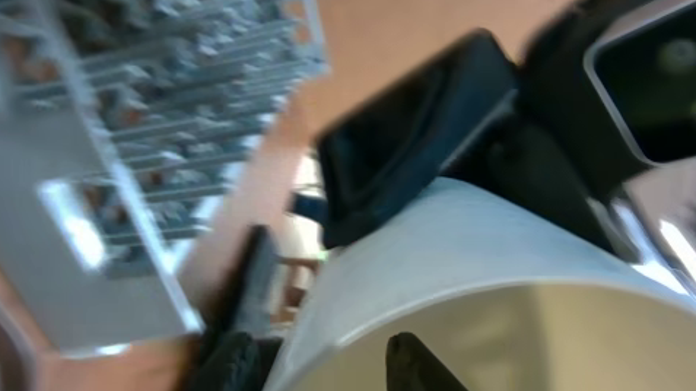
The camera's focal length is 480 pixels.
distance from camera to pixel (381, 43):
81.6 centimeters
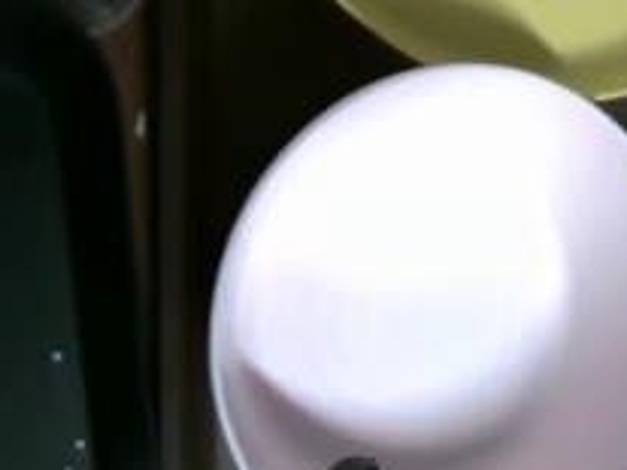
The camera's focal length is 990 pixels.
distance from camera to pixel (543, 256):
27.4 centimeters
